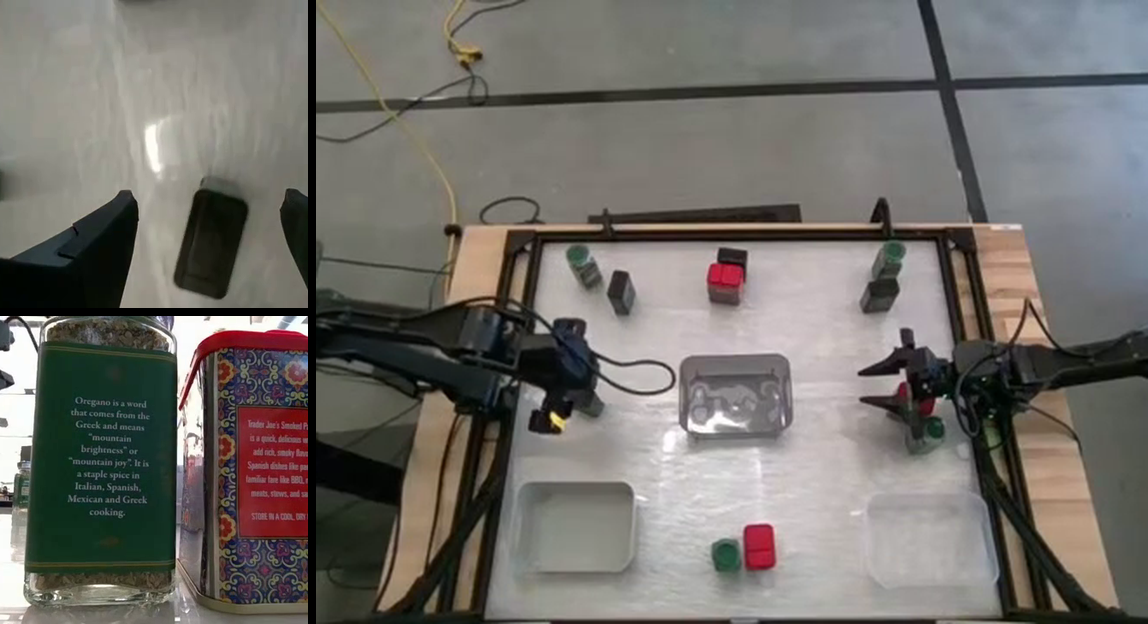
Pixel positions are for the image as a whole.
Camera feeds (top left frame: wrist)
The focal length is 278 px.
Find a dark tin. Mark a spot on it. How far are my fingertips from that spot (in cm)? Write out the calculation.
Where the fingertips would meet: at (208, 205), depth ~ 11.0 cm
Dark tin: at (211, 239), depth ~ 20.1 cm
Ahead = object depth - fingertip depth = 20.1 - 11.0 = 9.1 cm
Right of the fingertips ~ 1.1 cm
Down from the fingertips ~ 4.1 cm
Distance = sqrt(ahead**2 + right**2 + down**2) = sqrt(9.1**2 + 1.1**2 + 4.1**2) = 10.0 cm
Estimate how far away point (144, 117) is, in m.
0.236
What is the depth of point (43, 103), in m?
0.247
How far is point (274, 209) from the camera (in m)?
0.223
